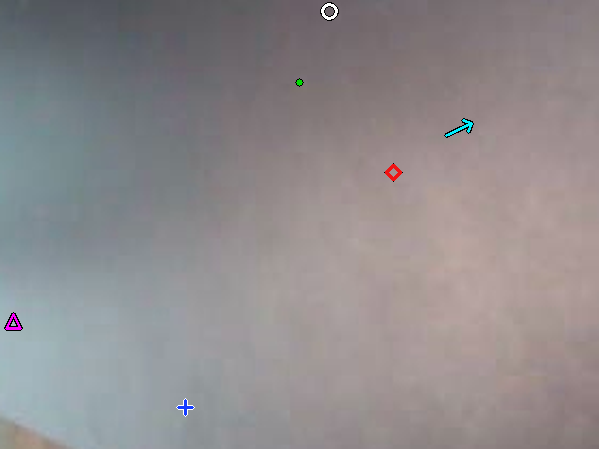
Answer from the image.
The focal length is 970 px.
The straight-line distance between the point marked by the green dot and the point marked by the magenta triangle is 6 in.
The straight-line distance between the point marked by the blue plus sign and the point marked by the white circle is 3 in.
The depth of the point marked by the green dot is 4 in.
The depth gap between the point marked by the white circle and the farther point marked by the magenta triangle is 5 in.
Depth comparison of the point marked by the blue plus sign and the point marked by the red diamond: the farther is the point marked by the blue plus sign.
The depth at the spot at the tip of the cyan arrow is 3 in.
